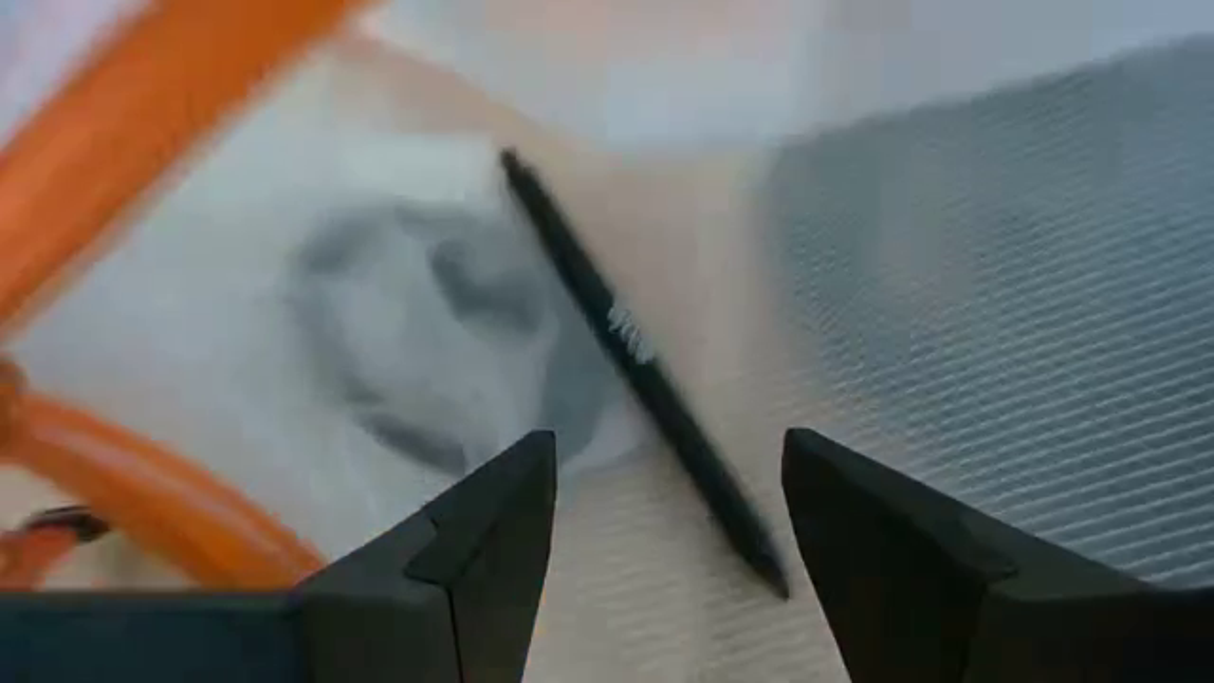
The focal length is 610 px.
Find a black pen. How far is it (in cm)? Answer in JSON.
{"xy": [609, 319], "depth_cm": 17.8}
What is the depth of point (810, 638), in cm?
14.4
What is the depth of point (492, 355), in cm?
16.5
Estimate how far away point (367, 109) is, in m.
0.21
